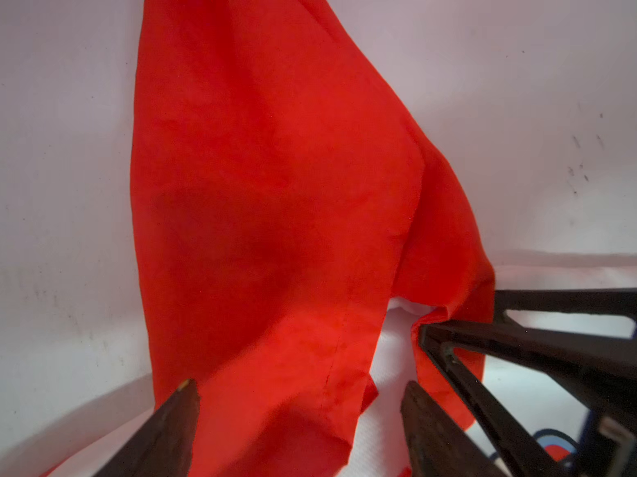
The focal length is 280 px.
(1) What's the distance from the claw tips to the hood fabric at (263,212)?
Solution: around 0.09m
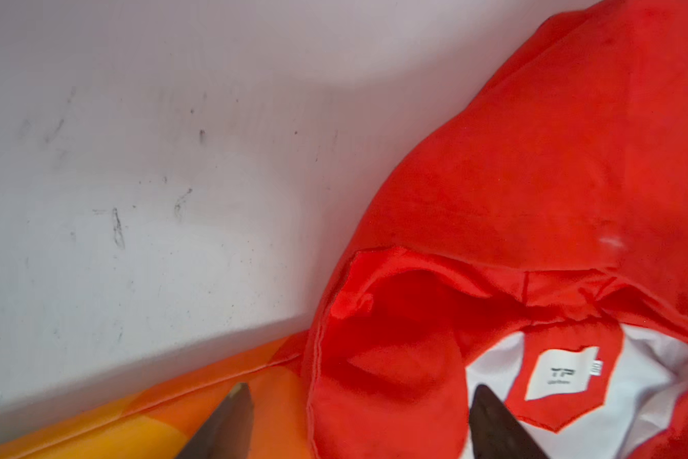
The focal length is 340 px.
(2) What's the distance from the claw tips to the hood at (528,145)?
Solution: around 0.13m
